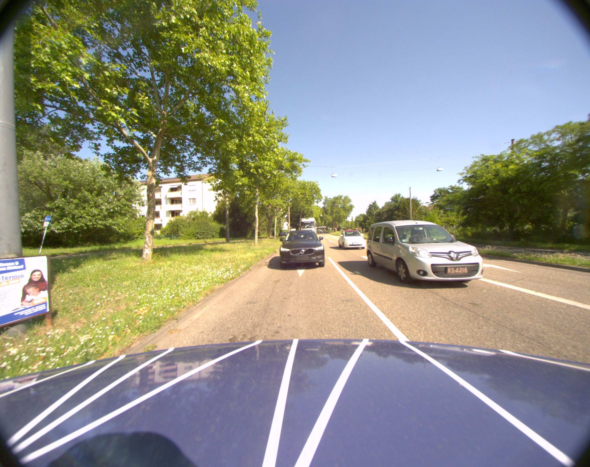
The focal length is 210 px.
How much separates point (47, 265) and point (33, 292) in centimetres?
1104

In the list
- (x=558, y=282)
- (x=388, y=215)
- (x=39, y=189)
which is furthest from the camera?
(x=388, y=215)

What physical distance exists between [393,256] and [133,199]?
26.9 m

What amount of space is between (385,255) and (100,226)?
1044 inches

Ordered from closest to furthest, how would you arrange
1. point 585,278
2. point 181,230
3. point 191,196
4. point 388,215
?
1. point 585,278
2. point 181,230
3. point 191,196
4. point 388,215

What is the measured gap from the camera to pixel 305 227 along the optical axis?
116ft

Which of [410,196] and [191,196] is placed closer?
[191,196]

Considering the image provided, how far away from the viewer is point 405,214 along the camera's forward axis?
5012 centimetres

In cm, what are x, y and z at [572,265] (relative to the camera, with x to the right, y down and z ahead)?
(931, 100, 699)

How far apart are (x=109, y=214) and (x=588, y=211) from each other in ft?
136

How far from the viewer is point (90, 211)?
19628 mm

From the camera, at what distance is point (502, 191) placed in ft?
60.3

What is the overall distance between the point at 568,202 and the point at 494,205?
4052 mm

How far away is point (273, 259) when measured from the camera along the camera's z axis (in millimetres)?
12906

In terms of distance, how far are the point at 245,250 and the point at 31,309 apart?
43.4ft

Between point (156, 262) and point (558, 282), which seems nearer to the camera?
point (558, 282)

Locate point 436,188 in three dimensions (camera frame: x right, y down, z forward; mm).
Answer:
(38834, -12959, 57281)

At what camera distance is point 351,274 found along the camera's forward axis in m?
7.75

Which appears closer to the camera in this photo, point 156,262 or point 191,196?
point 156,262

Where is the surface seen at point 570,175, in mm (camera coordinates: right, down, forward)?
(20738, -4497, 15629)

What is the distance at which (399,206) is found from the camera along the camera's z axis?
54760 mm

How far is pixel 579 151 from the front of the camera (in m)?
13.2

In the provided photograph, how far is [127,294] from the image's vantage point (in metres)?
5.42
